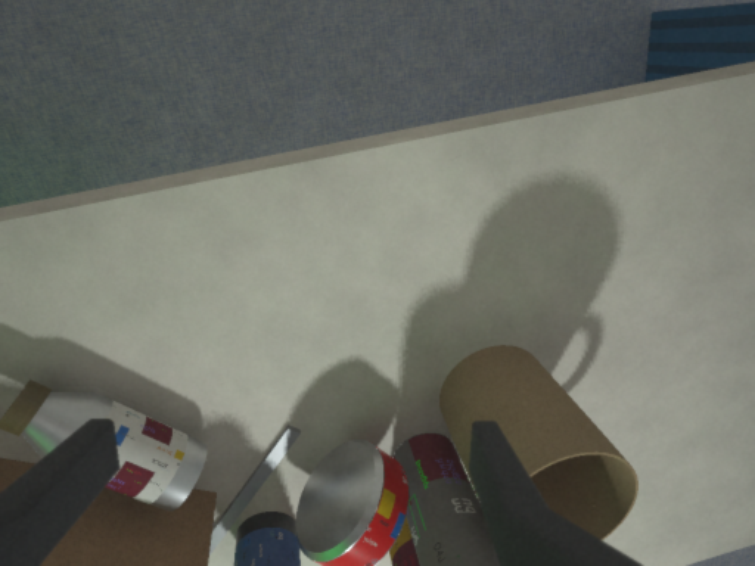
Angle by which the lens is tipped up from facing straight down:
28 deg
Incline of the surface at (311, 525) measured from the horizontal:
90 deg
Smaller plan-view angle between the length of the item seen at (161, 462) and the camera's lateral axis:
42 deg
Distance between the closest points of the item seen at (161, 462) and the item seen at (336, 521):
8.1 centimetres
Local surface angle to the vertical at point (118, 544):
0 deg
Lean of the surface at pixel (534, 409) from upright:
1 deg
